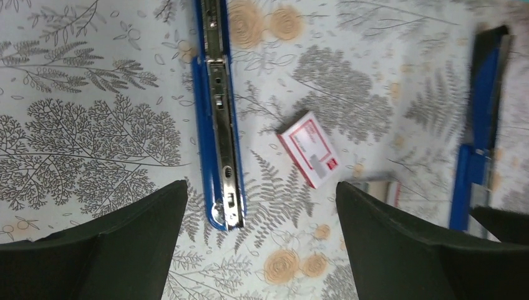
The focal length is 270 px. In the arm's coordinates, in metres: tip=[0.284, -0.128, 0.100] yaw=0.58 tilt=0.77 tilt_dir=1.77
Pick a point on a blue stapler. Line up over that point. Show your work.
Blue stapler: at (493, 40)
Going straight down, the gripper lands at: (232, 162)
Gap right in the image ≈ 0.306 m
Gap up in the image ≈ 0.118 m
Image right, in the arm's axes = (cos(yaw), sin(yaw)) = (cos(0.58), sin(0.58)) = (0.836, 0.548)
Image up, in the arm's axes = (-sin(yaw), cos(yaw)) = (-0.548, 0.836)
Move = gap right × image right + gap up × image up = 0.306 × (0.836, 0.548) + 0.118 × (-0.548, 0.836) = (0.191, 0.266) m
Target = tip + move = (0.284, -0.128) + (0.191, 0.266) = (0.475, 0.138) m
Length of the move = √(0.191² + 0.266²) = 0.327 m
Lined up before the move (within 0.02 m)? 0.327 ≥ 0.02, so no
